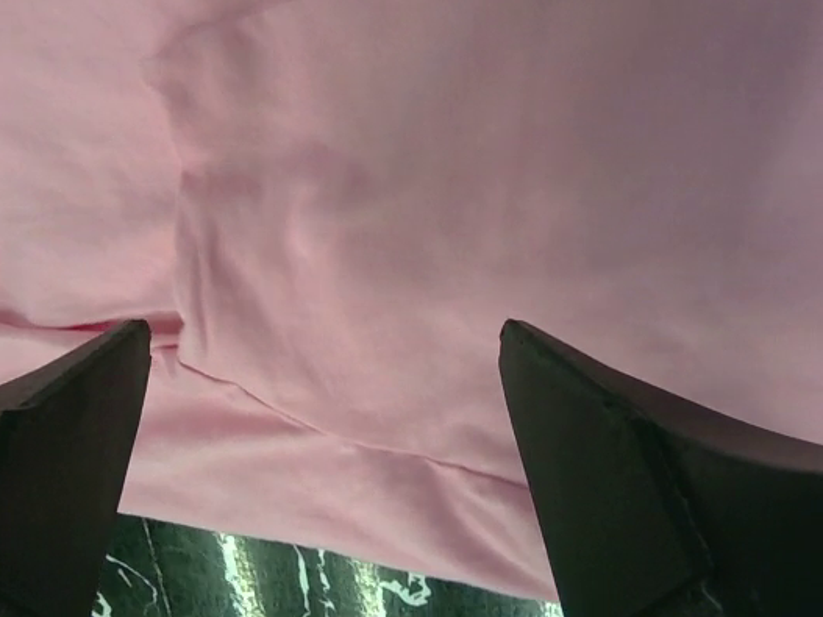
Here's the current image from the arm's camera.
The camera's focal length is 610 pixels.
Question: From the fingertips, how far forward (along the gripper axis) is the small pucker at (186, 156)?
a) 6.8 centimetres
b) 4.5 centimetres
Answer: a)

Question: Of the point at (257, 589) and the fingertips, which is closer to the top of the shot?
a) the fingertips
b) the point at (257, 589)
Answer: a)

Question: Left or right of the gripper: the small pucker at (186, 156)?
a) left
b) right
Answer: a)

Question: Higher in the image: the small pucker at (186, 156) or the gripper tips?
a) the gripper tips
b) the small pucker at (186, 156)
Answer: b)

